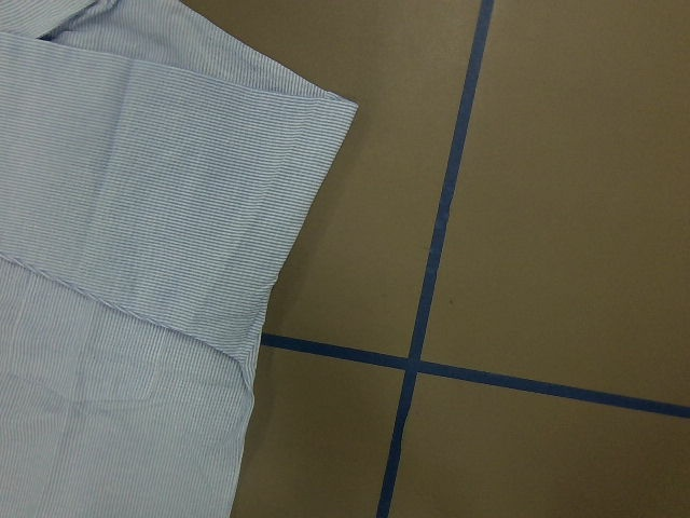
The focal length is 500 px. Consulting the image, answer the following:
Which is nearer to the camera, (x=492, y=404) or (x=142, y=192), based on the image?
(x=142, y=192)

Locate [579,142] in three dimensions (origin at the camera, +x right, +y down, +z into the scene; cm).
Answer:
(18.9, -9.3, 40.5)

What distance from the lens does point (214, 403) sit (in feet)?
1.304

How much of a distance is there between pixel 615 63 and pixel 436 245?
0.207 metres

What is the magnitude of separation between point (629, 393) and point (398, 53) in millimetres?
338

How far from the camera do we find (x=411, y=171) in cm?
40.0

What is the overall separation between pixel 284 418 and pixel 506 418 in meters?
0.183

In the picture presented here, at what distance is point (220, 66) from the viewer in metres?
0.388

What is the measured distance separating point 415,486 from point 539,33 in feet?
1.250

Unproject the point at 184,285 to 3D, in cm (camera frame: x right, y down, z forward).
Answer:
(-12.5, 2.2, 38.7)

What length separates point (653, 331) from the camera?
0.415 meters

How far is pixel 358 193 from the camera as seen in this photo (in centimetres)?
39.9

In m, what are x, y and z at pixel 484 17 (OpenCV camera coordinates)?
(0.110, -0.191, 0.397)

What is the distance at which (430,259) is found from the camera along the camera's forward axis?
40.4 centimetres

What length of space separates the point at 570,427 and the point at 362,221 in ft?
0.801

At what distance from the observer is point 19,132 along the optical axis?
0.381 meters

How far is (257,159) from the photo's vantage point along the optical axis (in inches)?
15.31

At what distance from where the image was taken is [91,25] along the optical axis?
1.254 feet

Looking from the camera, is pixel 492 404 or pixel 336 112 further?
pixel 492 404

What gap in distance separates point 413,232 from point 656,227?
20.2cm
